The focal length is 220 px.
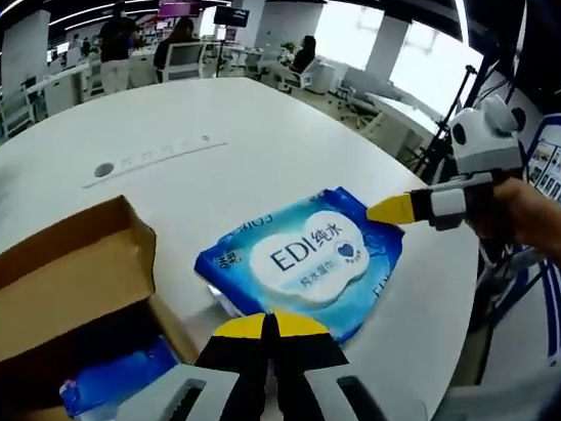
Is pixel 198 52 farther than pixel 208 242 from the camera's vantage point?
Yes

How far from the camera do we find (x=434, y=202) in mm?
152

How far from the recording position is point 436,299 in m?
0.251

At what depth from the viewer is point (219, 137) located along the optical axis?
1.370ft

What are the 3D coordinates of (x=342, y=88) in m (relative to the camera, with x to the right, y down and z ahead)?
(1.258, -2.440, 3.725)

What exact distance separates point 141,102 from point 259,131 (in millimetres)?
409

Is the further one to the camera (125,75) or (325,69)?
(325,69)

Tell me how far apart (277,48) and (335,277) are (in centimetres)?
405.0

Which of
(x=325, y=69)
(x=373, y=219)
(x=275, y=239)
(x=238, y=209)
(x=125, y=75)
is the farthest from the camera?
(x=325, y=69)

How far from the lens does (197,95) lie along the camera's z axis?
23.66 inches

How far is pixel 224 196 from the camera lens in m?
0.301

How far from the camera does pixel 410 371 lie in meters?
0.169

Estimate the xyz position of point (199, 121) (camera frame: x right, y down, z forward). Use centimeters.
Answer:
(-19.1, -21.3, 45.8)

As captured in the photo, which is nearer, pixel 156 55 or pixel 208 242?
pixel 208 242

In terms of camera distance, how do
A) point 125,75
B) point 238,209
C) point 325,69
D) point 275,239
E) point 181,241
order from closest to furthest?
point 275,239, point 181,241, point 238,209, point 125,75, point 325,69

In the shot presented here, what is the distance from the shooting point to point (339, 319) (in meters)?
0.135

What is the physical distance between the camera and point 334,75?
4.091 meters

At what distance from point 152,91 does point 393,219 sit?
2.709 feet

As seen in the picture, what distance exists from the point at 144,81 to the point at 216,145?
2.697m

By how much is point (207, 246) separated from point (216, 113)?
1.360 ft

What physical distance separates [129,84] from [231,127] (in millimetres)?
2614

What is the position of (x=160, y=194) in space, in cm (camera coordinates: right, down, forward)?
(-17.1, -2.5, 27.5)

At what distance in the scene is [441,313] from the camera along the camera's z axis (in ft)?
0.767
